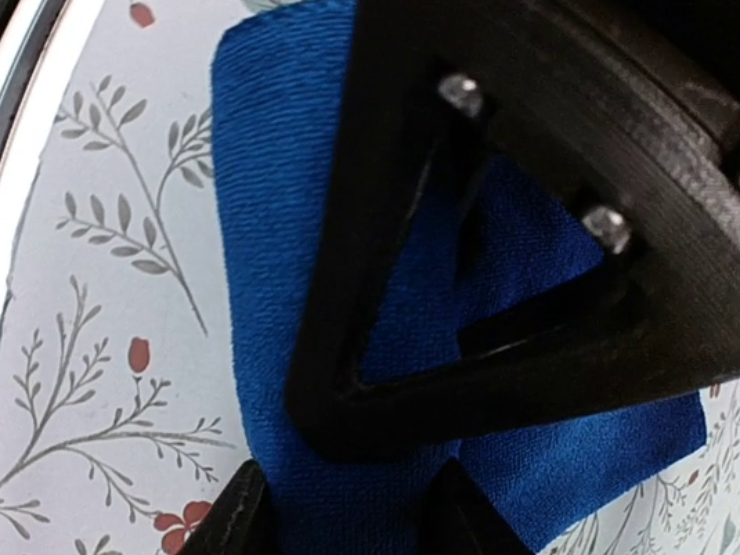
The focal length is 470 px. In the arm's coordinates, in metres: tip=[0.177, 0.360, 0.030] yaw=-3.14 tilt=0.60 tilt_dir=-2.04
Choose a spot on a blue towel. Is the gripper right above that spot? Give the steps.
Blue towel: at (347, 516)
Where the gripper would land: (349, 477)
Offset right in the picture ≈ -0.006 m
Offset up in the picture ≈ -0.001 m
Picture right, in the arm's axes = (cos(yaw), sin(yaw)) = (cos(-3.14), sin(-3.14)) = (-1.000, -0.002)
Picture up, in the arm's axes = (-sin(yaw), cos(yaw)) = (0.002, -1.000)
Move = offset right * picture right + offset up * picture up = -0.006 * (-1.000, -0.002) + (-0.001) * (0.002, -1.000) = (0.006, 0.001) m
Goal = tip + move = (0.177, 0.360) + (0.006, 0.001) = (0.183, 0.361) m
Distance to move = sqrt(0.006^2 + 0.001^2) = 0.006 m
Lined up (within 0.02 m)? 0.006 < 0.02, so yes
